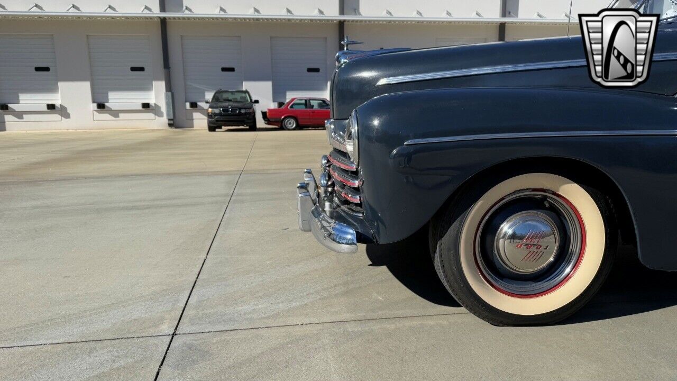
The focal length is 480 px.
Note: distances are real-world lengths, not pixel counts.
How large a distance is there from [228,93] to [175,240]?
14.9m

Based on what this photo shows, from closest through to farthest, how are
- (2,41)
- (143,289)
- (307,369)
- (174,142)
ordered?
(307,369)
(143,289)
(174,142)
(2,41)

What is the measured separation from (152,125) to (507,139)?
799 inches

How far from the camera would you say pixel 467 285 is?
2.42m

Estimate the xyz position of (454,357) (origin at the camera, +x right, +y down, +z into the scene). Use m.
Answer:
(0.55, 0.79, 2.25)

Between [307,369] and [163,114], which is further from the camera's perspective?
[163,114]

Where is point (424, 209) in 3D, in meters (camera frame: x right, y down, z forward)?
(0.43, 0.10, 2.36)

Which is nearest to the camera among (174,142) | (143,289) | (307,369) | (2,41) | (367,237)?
(307,369)

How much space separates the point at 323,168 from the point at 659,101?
2.16 meters

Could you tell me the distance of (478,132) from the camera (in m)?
2.27

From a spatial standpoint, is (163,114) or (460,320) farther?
(163,114)

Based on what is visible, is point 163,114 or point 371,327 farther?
point 163,114

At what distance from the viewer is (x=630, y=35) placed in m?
2.62

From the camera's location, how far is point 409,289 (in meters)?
3.04

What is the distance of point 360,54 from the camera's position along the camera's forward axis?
11.9 ft

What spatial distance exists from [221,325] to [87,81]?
20.2 meters

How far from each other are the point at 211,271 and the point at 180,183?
359cm

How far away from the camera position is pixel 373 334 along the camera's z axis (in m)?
2.48

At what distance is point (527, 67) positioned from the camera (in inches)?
111

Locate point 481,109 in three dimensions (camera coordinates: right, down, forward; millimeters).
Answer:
(692, -392, 2311)

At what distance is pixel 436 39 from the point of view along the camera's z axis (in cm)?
2145

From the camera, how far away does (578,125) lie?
2260 millimetres

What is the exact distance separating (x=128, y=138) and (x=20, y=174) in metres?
7.66
